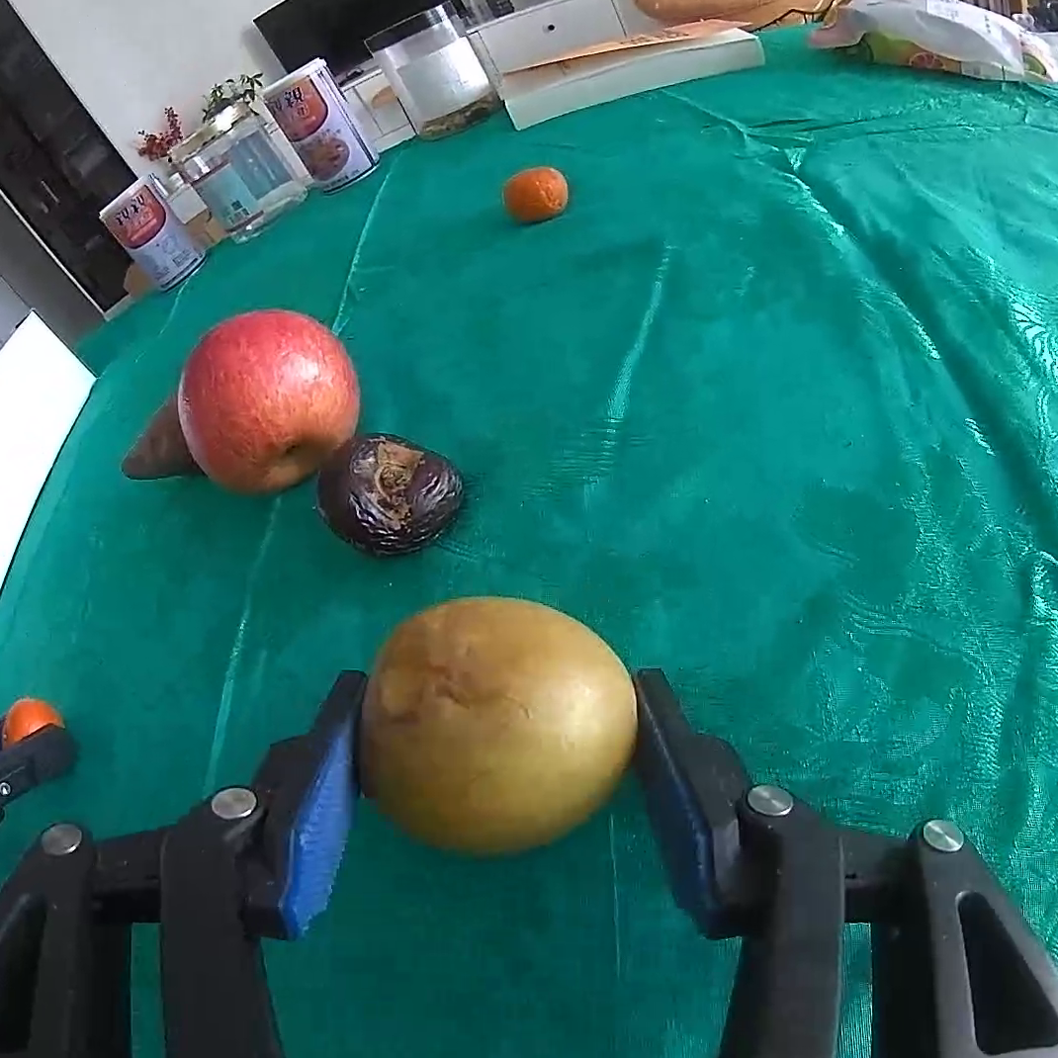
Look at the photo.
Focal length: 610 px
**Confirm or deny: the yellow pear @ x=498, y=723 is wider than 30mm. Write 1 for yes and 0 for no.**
1

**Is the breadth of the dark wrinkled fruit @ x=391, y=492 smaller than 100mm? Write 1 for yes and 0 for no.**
1

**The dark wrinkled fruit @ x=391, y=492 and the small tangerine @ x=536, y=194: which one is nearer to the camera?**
The dark wrinkled fruit

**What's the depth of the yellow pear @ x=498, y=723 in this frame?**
92mm

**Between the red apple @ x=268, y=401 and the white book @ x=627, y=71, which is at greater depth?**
The white book

